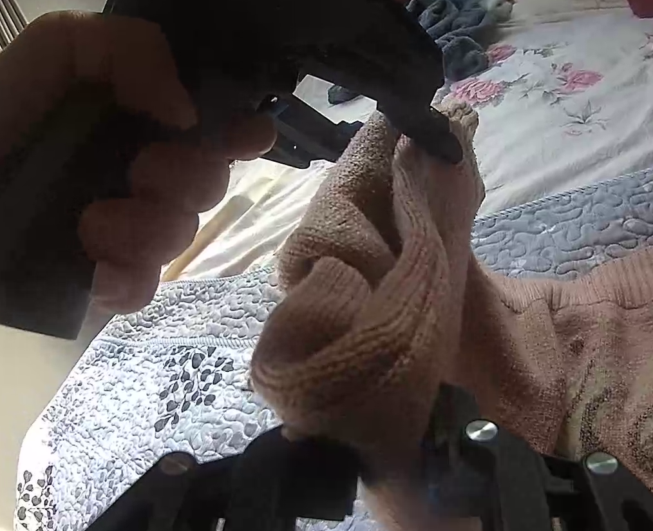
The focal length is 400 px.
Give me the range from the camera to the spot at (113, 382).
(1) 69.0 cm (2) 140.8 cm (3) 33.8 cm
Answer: 1
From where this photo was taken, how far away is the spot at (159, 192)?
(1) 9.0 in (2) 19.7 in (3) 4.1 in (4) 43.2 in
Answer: 3
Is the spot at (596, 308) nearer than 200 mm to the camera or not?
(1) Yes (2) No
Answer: 2
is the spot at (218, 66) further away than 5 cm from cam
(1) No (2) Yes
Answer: 2
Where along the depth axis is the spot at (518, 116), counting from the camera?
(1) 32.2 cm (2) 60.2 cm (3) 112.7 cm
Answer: 2
